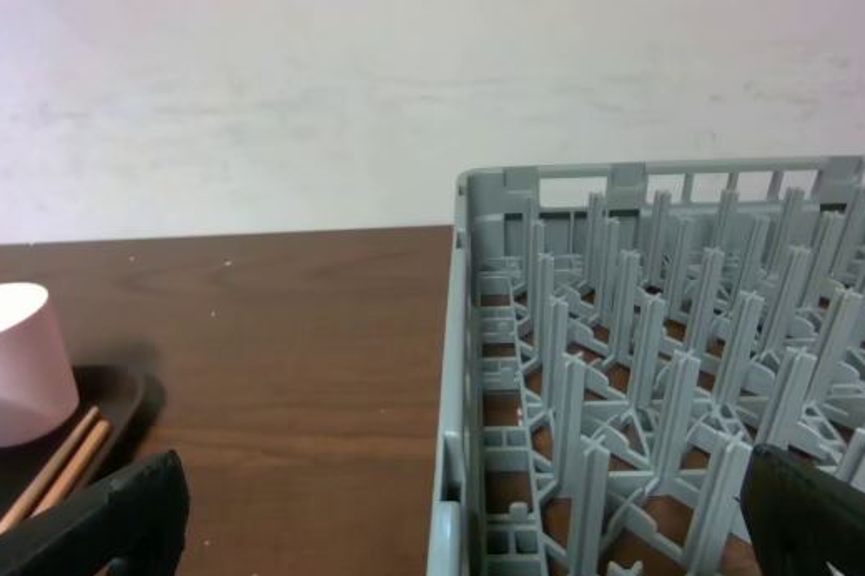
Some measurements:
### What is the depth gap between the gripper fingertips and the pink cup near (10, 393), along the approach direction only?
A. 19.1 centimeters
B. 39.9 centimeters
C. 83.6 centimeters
A

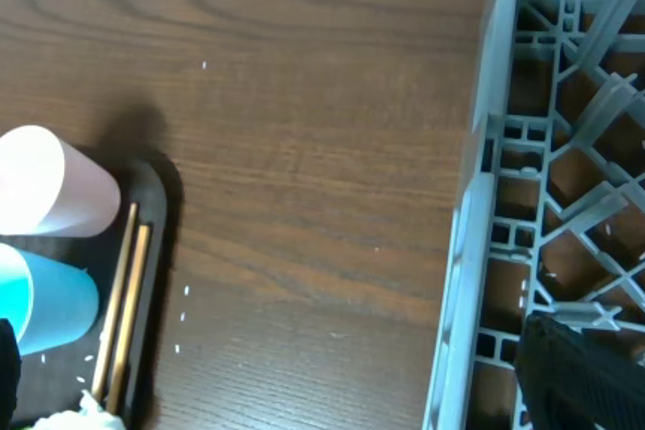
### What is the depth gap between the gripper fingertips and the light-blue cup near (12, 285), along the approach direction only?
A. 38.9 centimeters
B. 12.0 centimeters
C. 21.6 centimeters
C

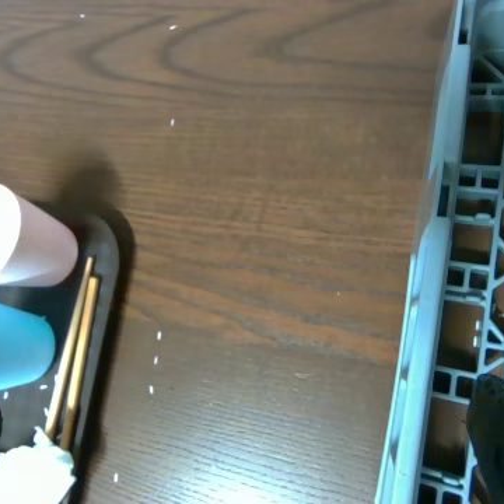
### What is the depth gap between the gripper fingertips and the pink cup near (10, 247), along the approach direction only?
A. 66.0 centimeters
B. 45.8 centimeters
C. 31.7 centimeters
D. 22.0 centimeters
D

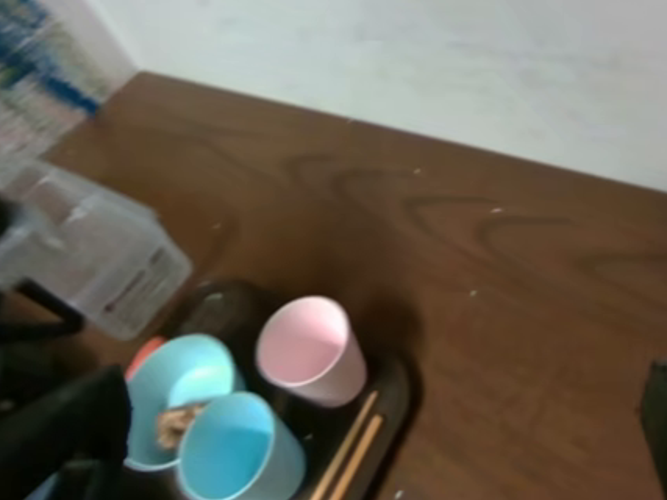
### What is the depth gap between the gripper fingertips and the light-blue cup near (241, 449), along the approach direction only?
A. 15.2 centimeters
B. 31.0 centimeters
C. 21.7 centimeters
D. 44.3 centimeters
C

